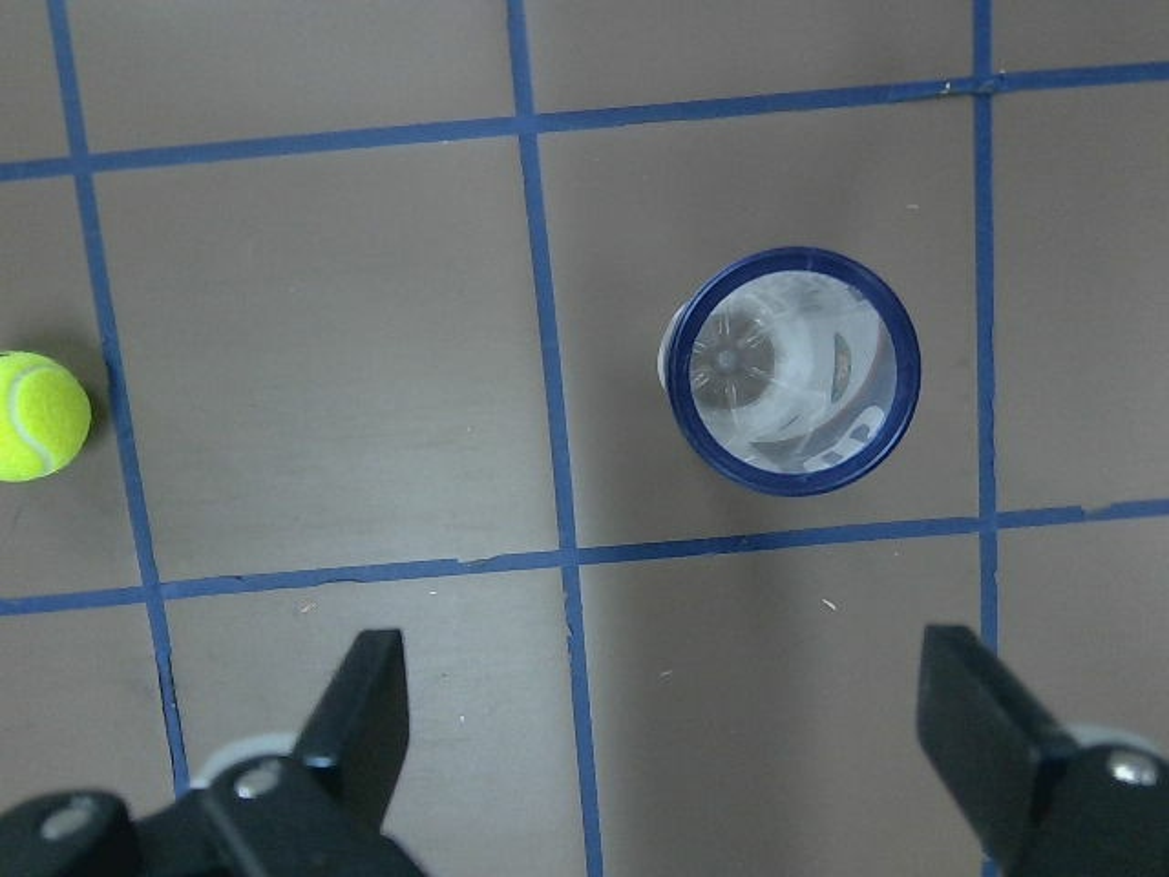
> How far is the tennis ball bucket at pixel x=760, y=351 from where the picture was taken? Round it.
About 47 centimetres from the camera.
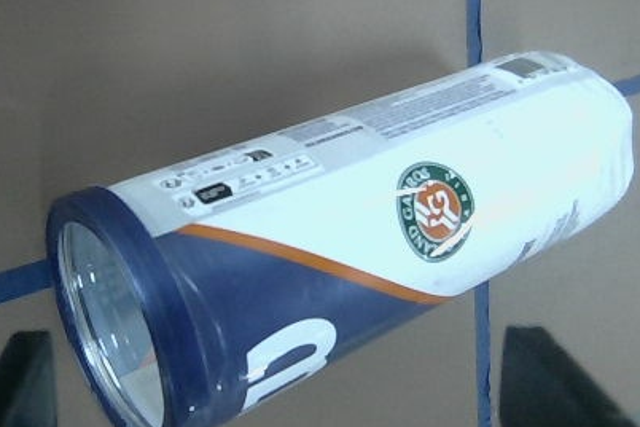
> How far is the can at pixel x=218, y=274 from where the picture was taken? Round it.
About 18 centimetres from the camera.
